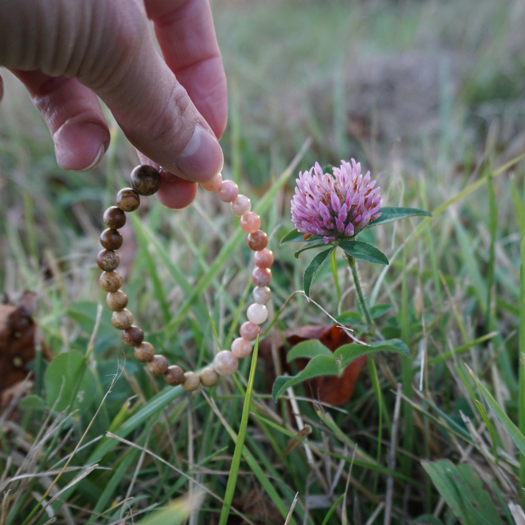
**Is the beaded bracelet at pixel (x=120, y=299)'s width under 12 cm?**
Yes

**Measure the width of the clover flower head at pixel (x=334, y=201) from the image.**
Around 2.5 cm

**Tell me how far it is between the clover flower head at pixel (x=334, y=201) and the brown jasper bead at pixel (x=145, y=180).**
Around 6.1 cm

